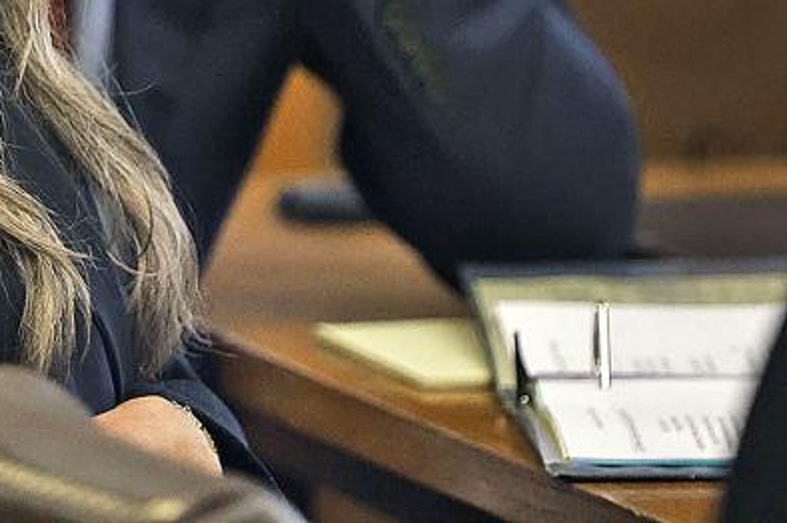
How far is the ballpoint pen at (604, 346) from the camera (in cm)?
477.4
